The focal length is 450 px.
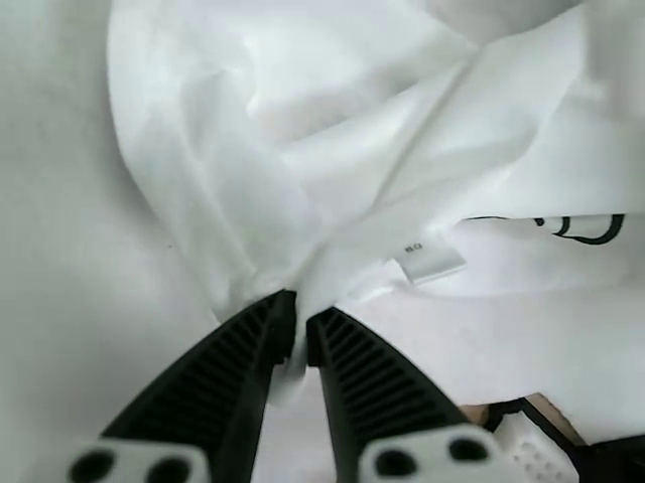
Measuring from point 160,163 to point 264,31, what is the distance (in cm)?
5.5

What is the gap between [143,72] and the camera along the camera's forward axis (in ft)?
0.48

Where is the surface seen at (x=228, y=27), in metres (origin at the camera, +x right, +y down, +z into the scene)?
(-0.030, -0.068, 0.145)

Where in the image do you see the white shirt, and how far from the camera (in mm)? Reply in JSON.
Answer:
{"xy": [302, 151], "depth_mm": 155}

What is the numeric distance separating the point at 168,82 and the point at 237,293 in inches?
2.86

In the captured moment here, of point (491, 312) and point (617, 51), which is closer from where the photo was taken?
point (617, 51)

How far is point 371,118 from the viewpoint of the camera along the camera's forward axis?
154 millimetres

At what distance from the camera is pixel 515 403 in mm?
232

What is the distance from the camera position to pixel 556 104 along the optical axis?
6.10 inches

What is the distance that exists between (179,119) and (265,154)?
30 millimetres

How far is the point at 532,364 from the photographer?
0.22 meters

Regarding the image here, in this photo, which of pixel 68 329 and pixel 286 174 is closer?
pixel 286 174

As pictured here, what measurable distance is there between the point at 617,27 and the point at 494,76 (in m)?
0.04

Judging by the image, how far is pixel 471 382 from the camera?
221 mm

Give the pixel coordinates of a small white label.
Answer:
(427, 259)

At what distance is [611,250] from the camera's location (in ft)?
0.63

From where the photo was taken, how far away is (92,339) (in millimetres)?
205

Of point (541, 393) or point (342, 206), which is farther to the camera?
point (541, 393)

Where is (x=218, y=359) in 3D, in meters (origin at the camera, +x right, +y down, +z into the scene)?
(-0.024, 0.027, 0.103)
